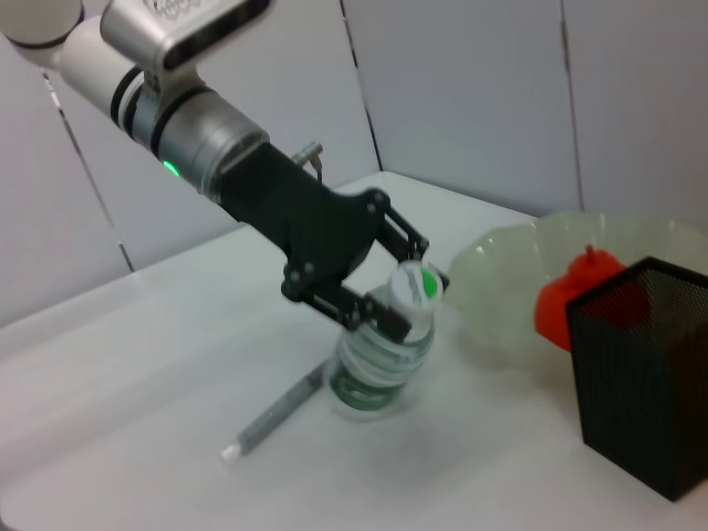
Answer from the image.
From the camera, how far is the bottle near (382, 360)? Around 44.4 cm.
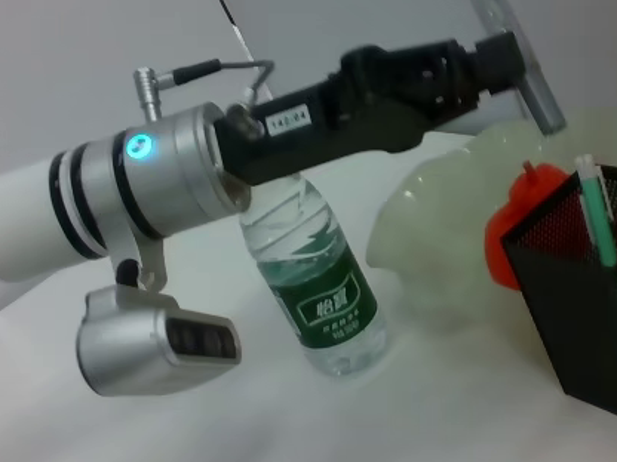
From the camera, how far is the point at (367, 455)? Around 52.9 cm.
